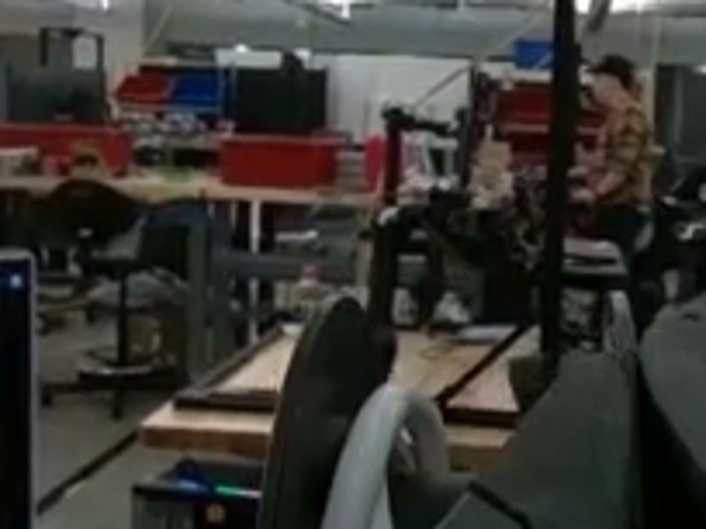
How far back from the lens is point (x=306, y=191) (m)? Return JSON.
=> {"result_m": 5.07}
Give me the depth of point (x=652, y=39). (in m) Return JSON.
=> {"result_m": 5.32}
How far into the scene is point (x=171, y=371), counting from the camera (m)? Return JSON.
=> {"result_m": 5.50}
